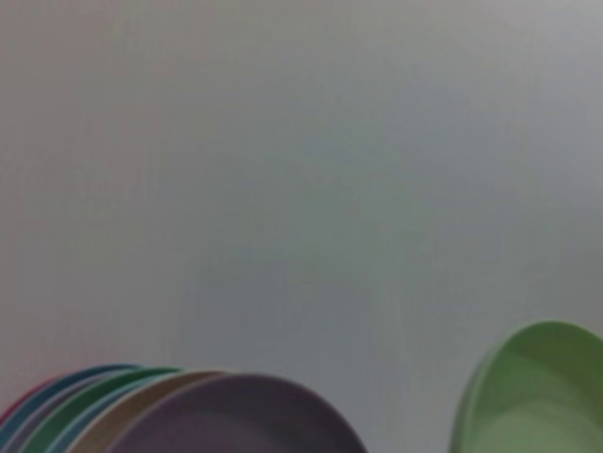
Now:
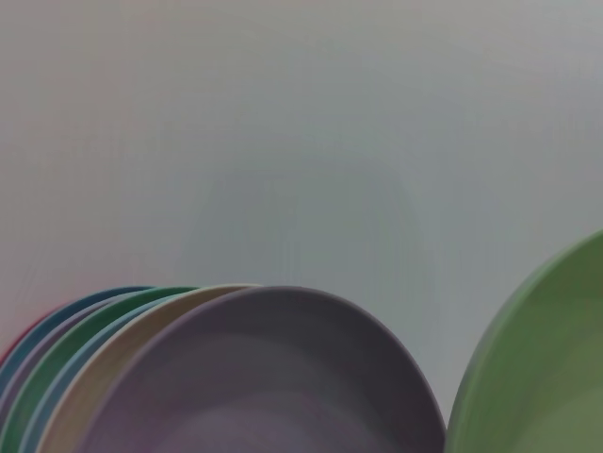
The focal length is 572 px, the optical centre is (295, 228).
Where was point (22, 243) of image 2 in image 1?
[23, 320]
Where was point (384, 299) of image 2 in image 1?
[348, 387]
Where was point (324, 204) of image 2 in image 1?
[297, 296]
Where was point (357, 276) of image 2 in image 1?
[324, 364]
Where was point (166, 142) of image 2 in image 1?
[161, 234]
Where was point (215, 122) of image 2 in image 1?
[205, 219]
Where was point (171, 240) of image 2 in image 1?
[158, 322]
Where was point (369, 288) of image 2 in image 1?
[334, 375]
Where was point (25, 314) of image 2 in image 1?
[20, 386]
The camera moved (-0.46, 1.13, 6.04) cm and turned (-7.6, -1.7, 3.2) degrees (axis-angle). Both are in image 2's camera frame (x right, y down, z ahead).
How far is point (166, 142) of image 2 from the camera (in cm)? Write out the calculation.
In image 1: (161, 234)
Lens distortion: small
Without the rotation = (161, 234) rotated by (7.6, 1.7, -3.2) degrees = (176, 165)
Parallax in y = 165 - 142 = 23 px
Pixels from centre = 165 - 228 = -63 px
Depth = (focal length * move down - pixels from centre * move ahead) / parallax = (572 * 1.13 - (-63) * 6.04) / 23 = (646.36 - (-380.52)) / 23 = 1026.88 / 23 = 44.6 cm
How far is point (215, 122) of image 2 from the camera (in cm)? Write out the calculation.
In image 1: (205, 219)
Lens distortion: small
Without the rotation = (205, 219) rotated by (7.6, 1.7, -3.2) degrees = (219, 147)
Parallax in y = 147 - 122 = 25 px
Pixels from centre = 147 - 228 = -81 px
Depth = (focal length * move down - pixels from centre * move ahead) / parallax = (572 * 1.13 - (-81) * 6.04) / 25 = (646.36 - (-489.24)) / 25 = 1135.6 / 25 = 45.4 cm
